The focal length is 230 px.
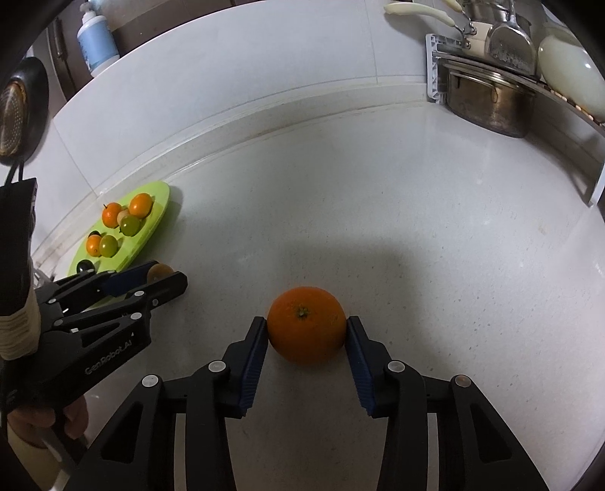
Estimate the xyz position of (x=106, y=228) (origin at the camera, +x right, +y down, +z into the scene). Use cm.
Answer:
(-32.8, -5.1, 27.7)

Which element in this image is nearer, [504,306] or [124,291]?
[504,306]

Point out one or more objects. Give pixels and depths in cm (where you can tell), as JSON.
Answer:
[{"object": "blue soap bottle", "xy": [96, 41]}, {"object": "plate", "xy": [159, 204], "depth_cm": 24.9}]

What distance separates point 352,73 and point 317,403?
0.475m

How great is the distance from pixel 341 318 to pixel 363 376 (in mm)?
35

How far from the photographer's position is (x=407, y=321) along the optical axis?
4.97 inches

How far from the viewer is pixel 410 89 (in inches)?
13.84

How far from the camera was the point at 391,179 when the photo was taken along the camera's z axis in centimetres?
21.2

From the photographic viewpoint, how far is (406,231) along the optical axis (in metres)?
0.168

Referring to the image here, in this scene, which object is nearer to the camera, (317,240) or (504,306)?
(504,306)

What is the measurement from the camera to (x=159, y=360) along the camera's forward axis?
0.448ft

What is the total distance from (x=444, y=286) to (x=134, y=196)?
1.377ft

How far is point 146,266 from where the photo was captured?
160 mm

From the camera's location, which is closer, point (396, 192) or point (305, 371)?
point (305, 371)

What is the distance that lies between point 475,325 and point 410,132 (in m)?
0.283

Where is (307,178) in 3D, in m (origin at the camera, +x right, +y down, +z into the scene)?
(0.002, -0.086, 0.236)

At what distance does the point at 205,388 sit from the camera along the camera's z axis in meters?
0.061

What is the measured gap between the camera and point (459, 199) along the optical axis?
180mm
